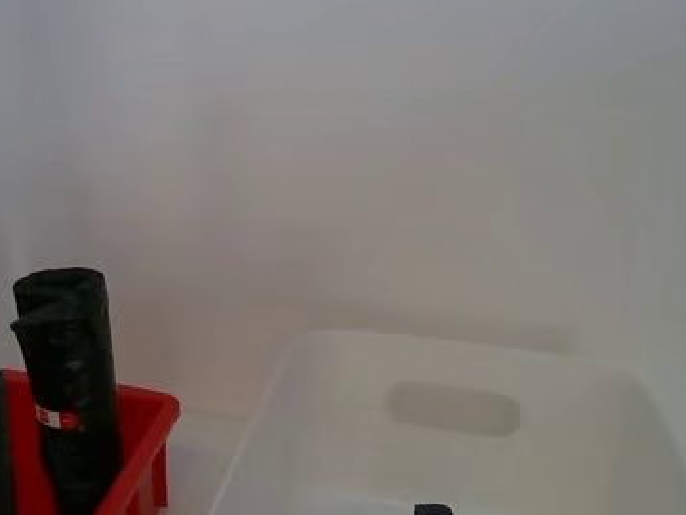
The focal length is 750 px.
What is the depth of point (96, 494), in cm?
42.2
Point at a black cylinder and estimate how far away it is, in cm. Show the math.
Location: (61, 327)
Edges: (35, 401), (115, 392)
Size in pixels = √((115 - 35)² + (401 - 392)²) = 81 px
Physical size ≈ 4.2 cm
Depth = focal length × physical size / size in pixels = 750 × 4.2 / 81 = 38.9 cm
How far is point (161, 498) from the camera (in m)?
0.472
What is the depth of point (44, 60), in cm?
50.7
